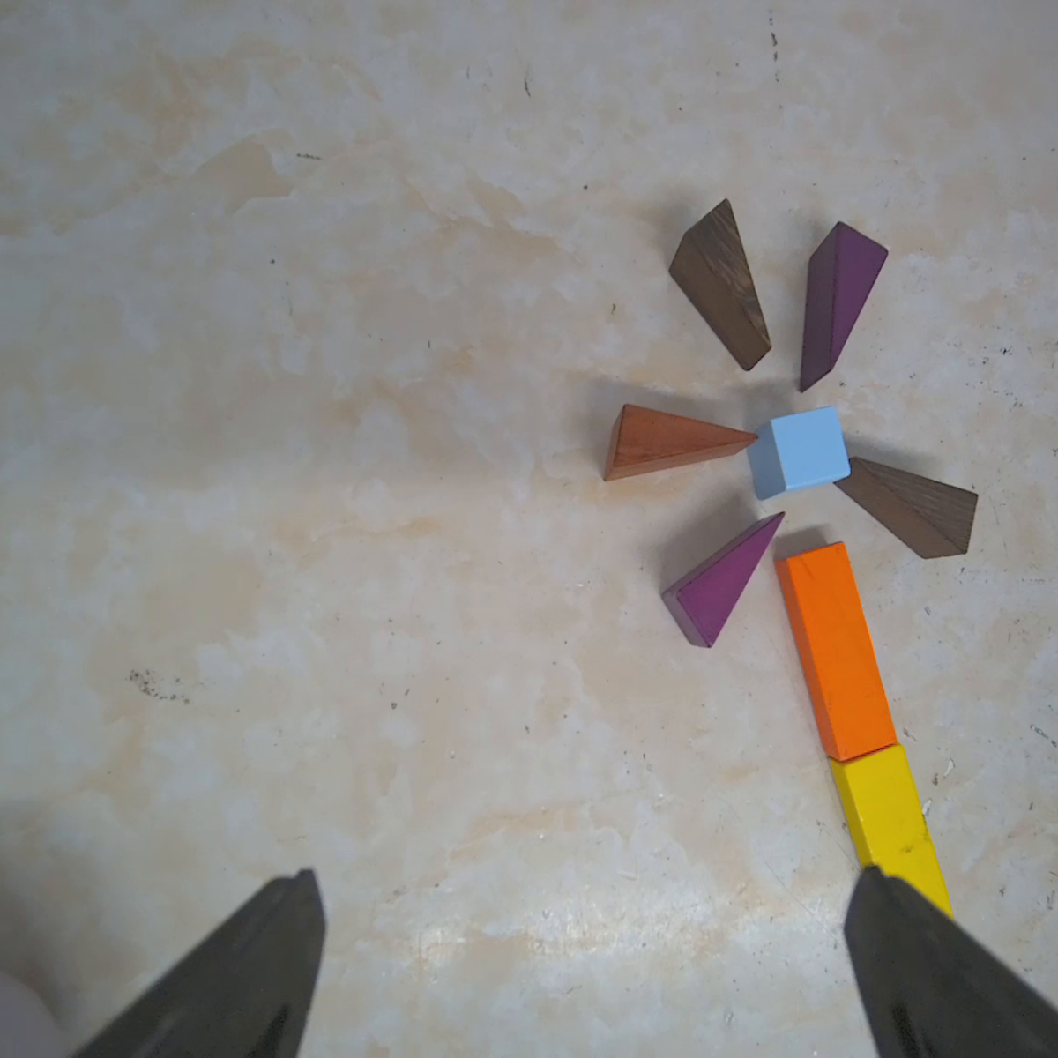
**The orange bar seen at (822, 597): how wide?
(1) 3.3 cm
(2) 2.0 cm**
1

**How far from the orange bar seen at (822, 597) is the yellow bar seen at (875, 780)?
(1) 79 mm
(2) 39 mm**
1

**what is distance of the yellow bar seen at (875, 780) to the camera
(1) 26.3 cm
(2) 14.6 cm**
1

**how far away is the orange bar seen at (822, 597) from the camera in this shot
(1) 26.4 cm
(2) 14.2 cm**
1

